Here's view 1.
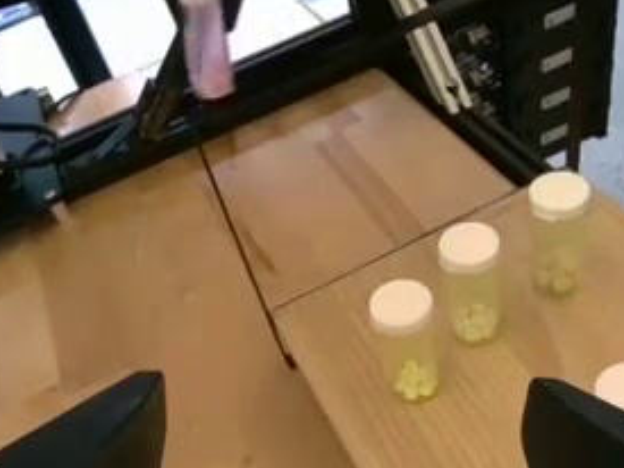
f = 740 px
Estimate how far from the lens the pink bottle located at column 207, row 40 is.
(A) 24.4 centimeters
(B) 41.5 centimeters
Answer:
(B)
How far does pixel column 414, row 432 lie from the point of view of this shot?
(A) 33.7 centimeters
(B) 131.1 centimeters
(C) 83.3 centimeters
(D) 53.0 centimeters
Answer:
(A)
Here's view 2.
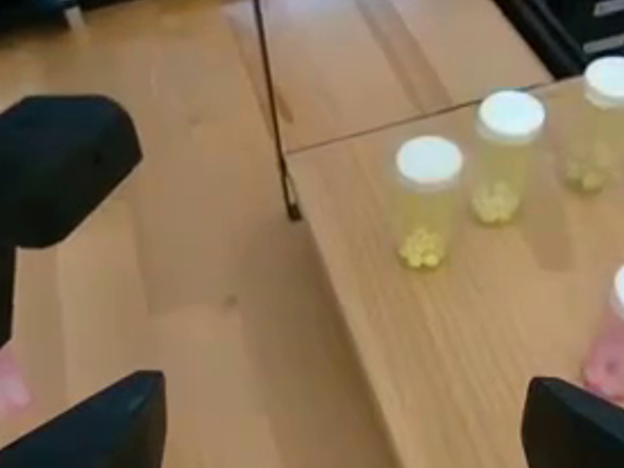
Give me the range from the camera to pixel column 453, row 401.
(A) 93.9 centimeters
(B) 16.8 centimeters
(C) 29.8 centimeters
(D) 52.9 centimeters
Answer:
(C)
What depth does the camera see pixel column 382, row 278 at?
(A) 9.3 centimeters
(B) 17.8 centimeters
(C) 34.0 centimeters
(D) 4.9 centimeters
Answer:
(C)
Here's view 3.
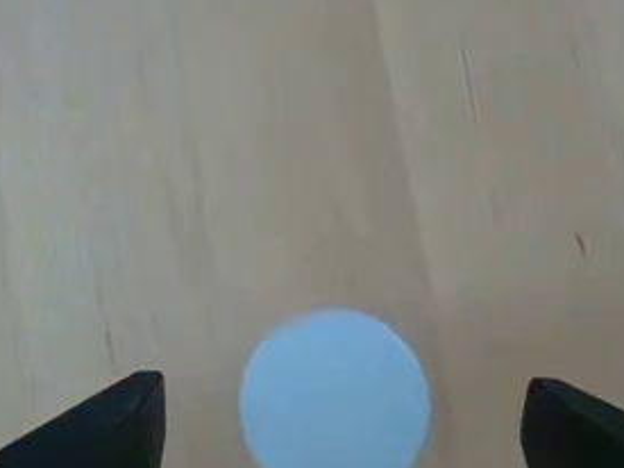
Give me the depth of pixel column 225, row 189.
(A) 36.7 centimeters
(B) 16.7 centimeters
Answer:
(B)
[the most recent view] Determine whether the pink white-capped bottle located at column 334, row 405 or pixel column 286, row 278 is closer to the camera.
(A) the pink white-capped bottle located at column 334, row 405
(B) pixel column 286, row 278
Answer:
(A)
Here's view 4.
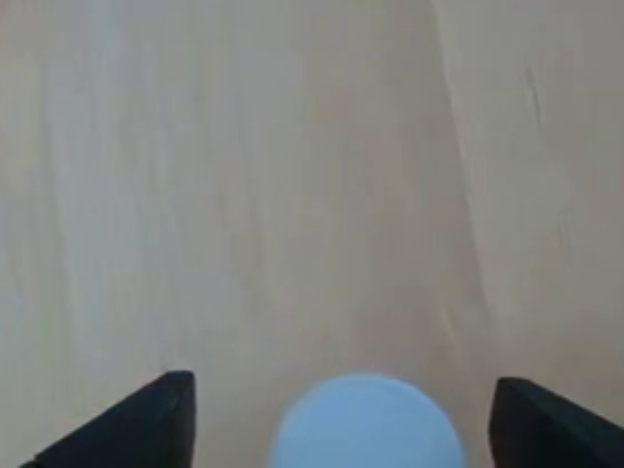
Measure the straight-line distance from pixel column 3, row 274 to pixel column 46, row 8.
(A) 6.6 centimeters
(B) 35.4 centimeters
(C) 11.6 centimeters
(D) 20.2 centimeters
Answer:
(A)
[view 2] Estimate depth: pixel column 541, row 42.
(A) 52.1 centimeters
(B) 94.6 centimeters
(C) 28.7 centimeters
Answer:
(A)
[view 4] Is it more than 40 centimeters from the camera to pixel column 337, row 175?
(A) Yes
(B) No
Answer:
(B)
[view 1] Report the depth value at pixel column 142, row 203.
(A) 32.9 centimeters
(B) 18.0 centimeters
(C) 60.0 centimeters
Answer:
(C)
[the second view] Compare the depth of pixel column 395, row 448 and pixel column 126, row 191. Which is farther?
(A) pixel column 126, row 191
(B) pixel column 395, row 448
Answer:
(A)
